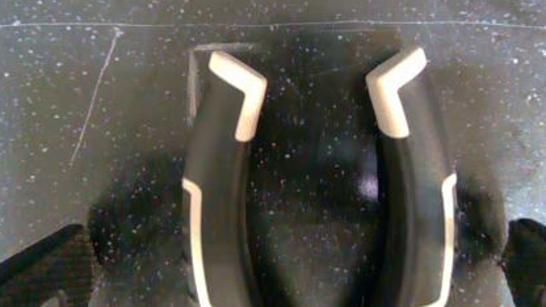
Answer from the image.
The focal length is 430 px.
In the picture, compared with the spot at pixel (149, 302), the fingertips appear higher.
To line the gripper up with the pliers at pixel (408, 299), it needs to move 2.4 cm right.
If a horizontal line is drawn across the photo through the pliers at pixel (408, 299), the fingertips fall above it.
